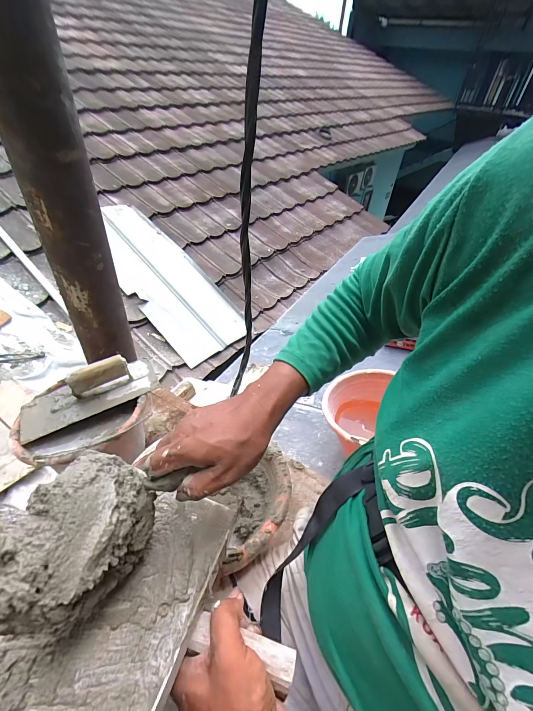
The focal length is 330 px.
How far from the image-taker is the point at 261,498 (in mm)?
559

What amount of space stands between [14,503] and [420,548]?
1571 mm

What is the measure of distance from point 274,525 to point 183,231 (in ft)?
7.816

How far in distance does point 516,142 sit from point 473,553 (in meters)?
0.226

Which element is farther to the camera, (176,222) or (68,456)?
(176,222)

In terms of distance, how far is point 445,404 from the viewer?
0.205 meters

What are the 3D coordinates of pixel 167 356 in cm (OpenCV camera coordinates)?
(-56.1, 0.4, 184.4)

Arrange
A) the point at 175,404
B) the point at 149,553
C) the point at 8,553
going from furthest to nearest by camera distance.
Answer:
the point at 175,404 → the point at 149,553 → the point at 8,553

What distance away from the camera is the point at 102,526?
0.903ft

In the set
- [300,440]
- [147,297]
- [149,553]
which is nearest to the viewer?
[149,553]

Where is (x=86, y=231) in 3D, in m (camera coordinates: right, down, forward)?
(-0.318, -0.219, 0.573)

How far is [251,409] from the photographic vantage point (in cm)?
32.9

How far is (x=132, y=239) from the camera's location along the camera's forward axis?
218.8cm

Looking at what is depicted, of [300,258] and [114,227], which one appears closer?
[114,227]

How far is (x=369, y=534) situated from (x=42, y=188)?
641 millimetres

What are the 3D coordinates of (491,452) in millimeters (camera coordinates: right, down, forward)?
(113, 48, 163)

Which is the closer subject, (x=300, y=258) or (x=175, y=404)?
(x=175, y=404)

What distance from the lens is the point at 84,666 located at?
0.276 m

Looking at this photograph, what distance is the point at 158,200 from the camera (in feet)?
8.501

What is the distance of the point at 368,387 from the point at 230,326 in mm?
1271

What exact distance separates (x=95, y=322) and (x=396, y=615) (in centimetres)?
68.5

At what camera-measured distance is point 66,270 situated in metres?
0.602

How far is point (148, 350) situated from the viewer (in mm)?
1833
